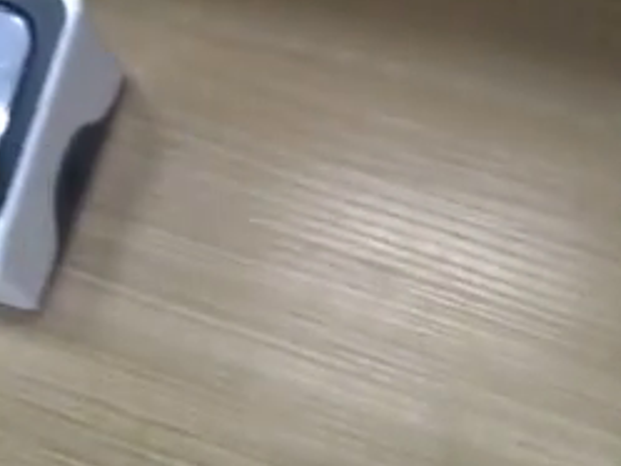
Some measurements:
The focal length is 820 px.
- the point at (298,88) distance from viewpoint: 341 mm
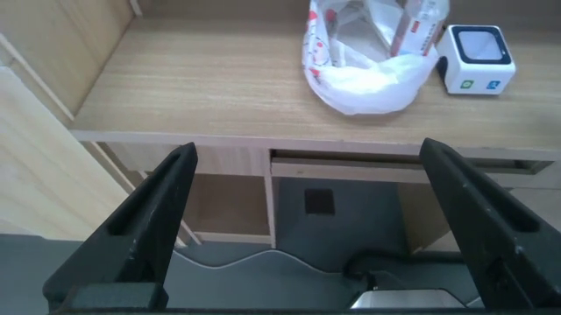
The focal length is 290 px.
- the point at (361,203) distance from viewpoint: 1178 mm
